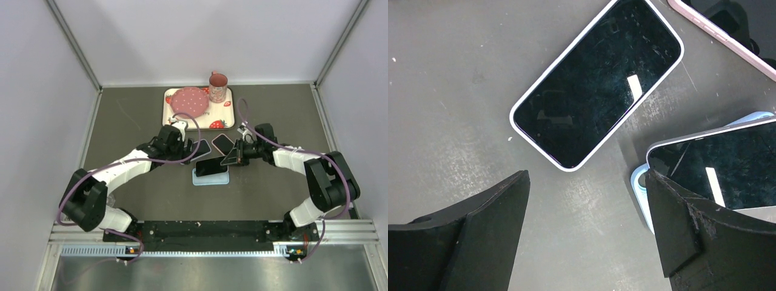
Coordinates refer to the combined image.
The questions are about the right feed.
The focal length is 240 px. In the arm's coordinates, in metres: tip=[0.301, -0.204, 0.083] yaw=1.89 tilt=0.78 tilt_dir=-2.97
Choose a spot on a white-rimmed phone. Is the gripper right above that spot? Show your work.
White-rimmed phone: at (597, 82)
Going straight down, the gripper lands at: (578, 161)
Gap right in the image ≈ 0.017 m
Gap up in the image ≈ 0.066 m
Image right, in the arm's axes = (cos(yaw), sin(yaw)) = (cos(1.89), sin(1.89)) = (-0.314, 0.949)
Image up, in the arm's axes = (-sin(yaw), cos(yaw)) = (-0.949, -0.314)
Move = gap right * image right + gap up * image up = 0.017 * (-0.314, 0.949) + 0.066 * (-0.949, -0.314) = (-0.068, -0.005) m
Target = tip + move = (0.301, -0.204) + (-0.068, -0.005) = (0.233, -0.209) m
Distance to move = sqrt((-0.068)^2 + (-0.005)^2) = 0.068 m
Lined up (within 0.02 m)? 0.068 >= 0.02, so no
